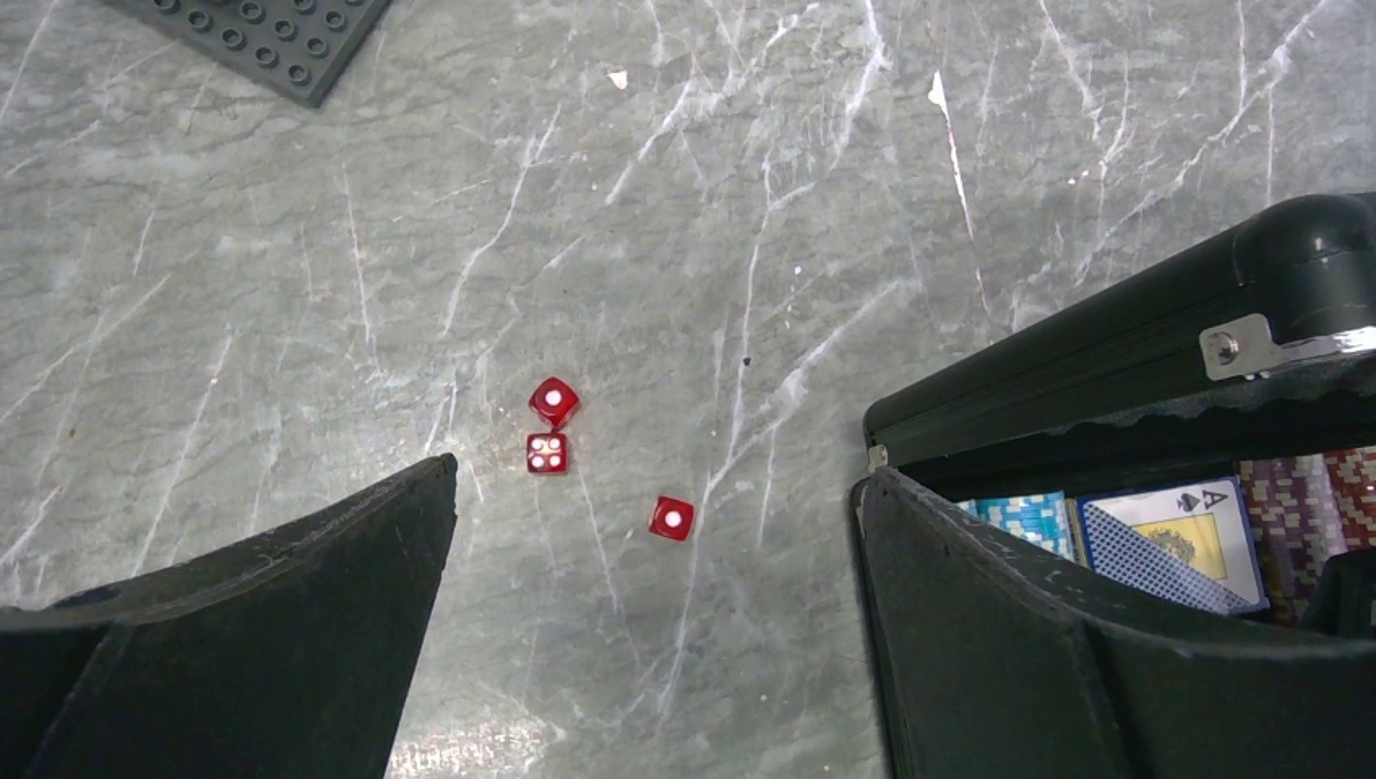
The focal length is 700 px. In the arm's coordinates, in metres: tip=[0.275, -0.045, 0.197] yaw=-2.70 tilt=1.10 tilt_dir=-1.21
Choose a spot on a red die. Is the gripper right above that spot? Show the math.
Red die: at (670, 523)
Going straight down, the gripper lands at: (612, 509)
Error right in the image ≈ 0.026 m
Error up in the image ≈ -0.007 m
Image right, in the arm's axes = (cos(yaw), sin(yaw)) = (cos(-2.70), sin(-2.70)) = (-0.904, -0.427)
Image up, in the arm's axes = (-sin(yaw), cos(yaw)) = (0.427, -0.904)
Move = error right * image right + error up * image up = 0.026 * (-0.904, -0.427) + (-0.007) * (0.427, -0.904) = (-0.026, -0.005) m
Target = tip + move = (0.275, -0.045) + (-0.026, -0.005) = (0.249, -0.050) m
Length of the move = sqrt((-0.026)^2 + (-0.005)^2) = 0.026 m
Lined up (within 0.02 m)? 0.026 >= 0.02, so no
